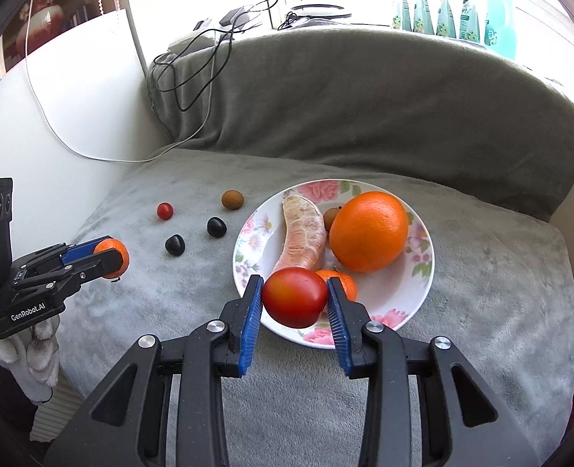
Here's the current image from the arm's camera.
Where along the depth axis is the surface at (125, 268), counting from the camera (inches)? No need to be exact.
Approximately 6 in

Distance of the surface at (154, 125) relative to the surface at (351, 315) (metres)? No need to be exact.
Approximately 0.58 m

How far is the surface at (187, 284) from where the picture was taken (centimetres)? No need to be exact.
Approximately 23 cm

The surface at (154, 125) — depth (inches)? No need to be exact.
Approximately 18 in

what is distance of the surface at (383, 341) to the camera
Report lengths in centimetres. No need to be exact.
Approximately 7 cm

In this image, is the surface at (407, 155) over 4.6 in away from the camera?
Yes

